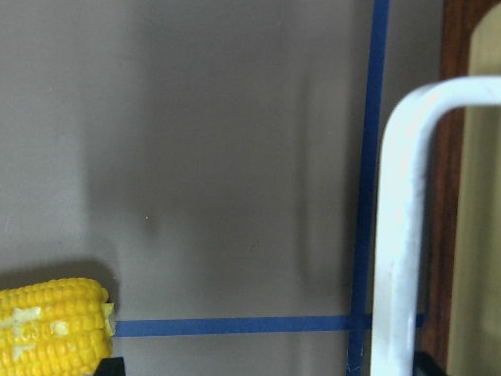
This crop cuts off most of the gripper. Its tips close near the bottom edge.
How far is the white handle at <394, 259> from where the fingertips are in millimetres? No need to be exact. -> About 61 millimetres.
